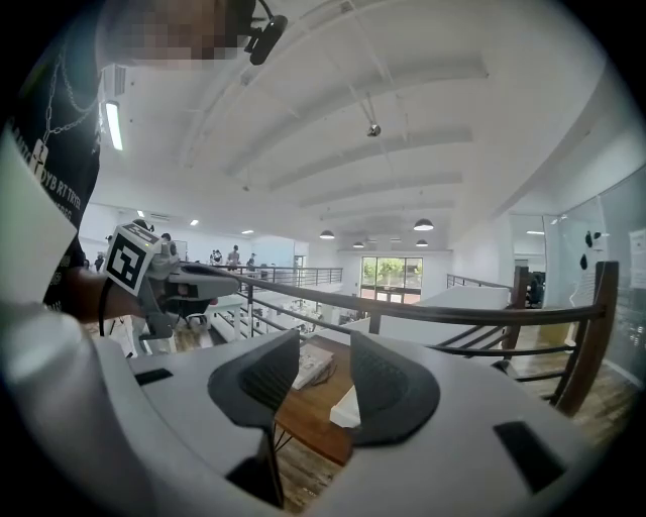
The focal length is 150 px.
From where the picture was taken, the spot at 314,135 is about 273.2 cm away.
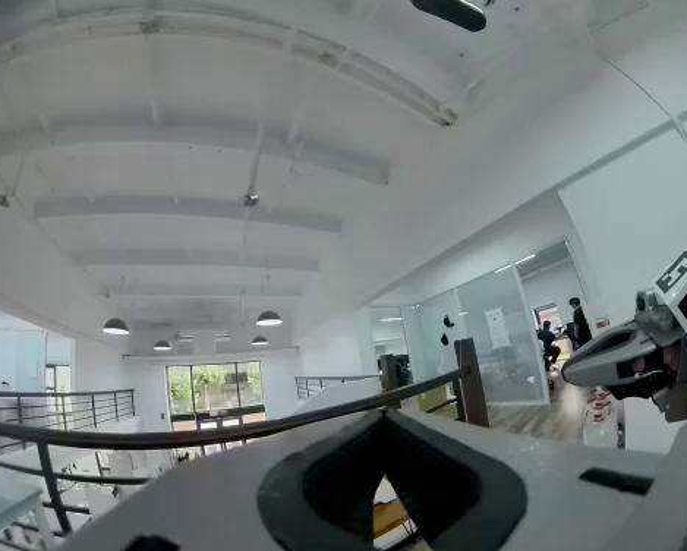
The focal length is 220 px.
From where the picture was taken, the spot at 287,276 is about 587.4 cm away.
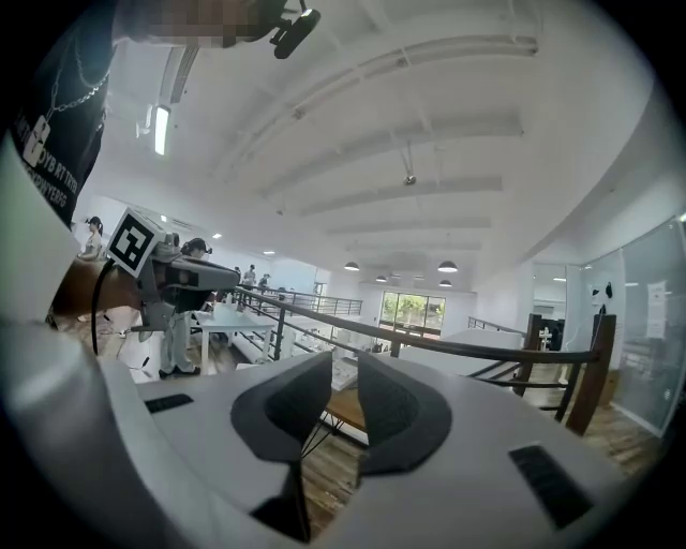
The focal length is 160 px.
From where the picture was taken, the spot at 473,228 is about 395.7 cm away.
